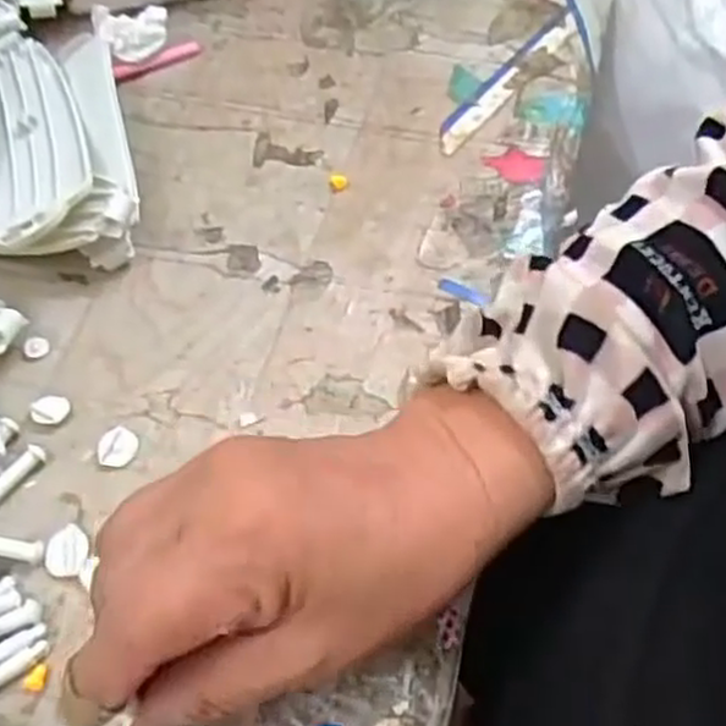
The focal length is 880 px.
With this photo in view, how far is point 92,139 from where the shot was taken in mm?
418

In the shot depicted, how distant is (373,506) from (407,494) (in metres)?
0.012

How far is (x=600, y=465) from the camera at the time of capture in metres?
0.270

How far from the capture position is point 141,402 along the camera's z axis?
37.2 cm

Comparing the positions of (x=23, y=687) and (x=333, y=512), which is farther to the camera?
(x=23, y=687)

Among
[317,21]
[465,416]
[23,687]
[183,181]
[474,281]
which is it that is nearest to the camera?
[465,416]

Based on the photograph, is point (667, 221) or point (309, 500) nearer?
point (309, 500)

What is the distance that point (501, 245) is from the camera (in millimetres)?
398

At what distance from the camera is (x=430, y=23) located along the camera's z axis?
1.602 feet

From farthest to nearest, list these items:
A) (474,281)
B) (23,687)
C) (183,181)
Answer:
(183,181)
(474,281)
(23,687)

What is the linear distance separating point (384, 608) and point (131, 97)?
0.339 metres

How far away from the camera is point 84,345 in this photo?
0.393 m

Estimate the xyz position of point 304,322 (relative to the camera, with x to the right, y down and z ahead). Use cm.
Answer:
(-2.5, -1.8, 38.7)

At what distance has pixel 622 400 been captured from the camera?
0.263 metres

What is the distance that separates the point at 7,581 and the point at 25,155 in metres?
0.205

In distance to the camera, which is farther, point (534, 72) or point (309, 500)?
point (534, 72)

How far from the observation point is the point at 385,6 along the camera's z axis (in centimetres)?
50.0

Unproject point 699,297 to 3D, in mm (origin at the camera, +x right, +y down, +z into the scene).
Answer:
(108, -21, 274)

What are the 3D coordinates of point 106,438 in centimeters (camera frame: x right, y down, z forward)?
(-10.2, 3.0, 36.0)

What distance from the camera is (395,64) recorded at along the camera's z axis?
0.470 metres

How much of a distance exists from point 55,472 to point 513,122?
27.1cm

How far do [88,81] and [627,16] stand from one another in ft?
1.002

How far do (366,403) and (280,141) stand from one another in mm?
161
